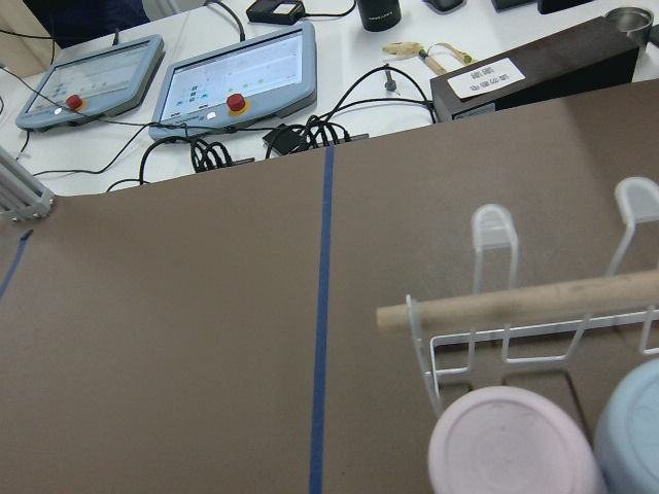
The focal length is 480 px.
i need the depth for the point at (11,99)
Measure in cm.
111.8cm.
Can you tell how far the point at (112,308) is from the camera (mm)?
492mm.
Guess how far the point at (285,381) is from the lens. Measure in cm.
39.1cm.
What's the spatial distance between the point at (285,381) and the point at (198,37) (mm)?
878mm.
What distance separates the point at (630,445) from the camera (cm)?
16.3cm.
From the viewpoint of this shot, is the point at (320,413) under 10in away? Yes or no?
No.
